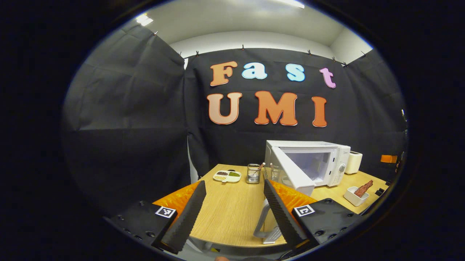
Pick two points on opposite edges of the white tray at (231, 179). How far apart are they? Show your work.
Physical size ≈ 16.3 cm
Edge pixels: (213, 175), (241, 177)
Size in the image = √((241 - 213)² + (177 - 175)²) = 28 px
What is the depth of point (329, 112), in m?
0.807
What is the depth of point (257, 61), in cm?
96.1
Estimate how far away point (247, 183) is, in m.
0.580
